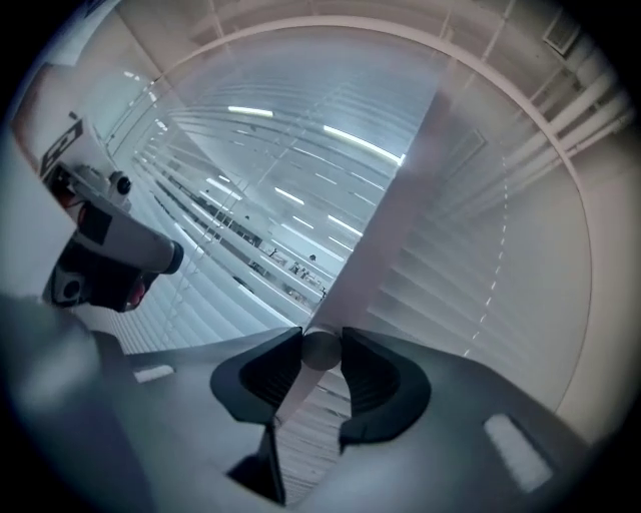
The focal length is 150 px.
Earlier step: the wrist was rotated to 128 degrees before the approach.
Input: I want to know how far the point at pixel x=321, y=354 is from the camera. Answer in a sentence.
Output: From the lens, the point at pixel x=321, y=354 is about 9.9cm away.
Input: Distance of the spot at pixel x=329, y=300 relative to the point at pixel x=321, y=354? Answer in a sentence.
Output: Measured in 3D, the distance from the point at pixel x=321, y=354 to the spot at pixel x=329, y=300 is 4.1cm.
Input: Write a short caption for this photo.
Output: Gripper in front of pale slatted blinds
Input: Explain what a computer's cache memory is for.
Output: Cache memory keeps frequently used data close to the processor so it can be reached faster than from main memory.
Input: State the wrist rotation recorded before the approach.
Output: 128 degrees
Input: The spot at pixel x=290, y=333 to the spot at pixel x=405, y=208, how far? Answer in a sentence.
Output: The 3D distance between the spot at pixel x=290, y=333 and the spot at pixel x=405, y=208 comes to 13.0cm.
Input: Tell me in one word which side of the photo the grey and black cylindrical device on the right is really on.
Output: Left
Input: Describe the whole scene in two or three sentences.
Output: A fisheye view looks past a gripper with two dark fingers toward a set of pale horizontal slats that look like window blinds. A wide pale bar runs diagonally up from between the fingers, and bright strip lights show through the slats. A grey and black device sticks out on the left.
